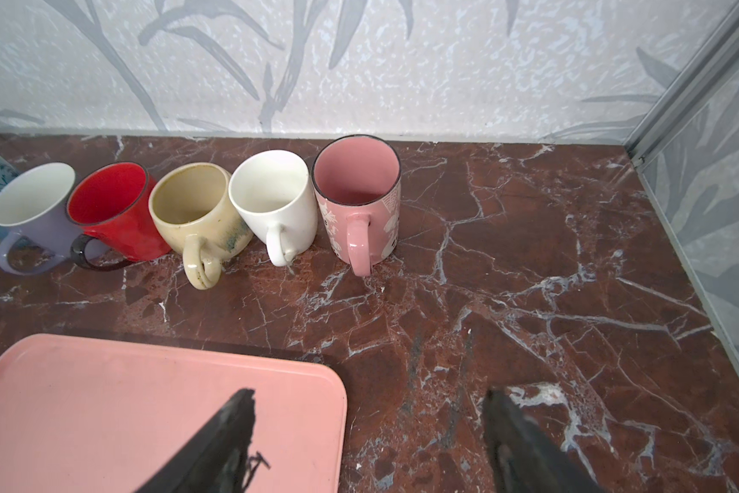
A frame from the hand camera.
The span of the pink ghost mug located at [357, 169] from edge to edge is 77 mm.
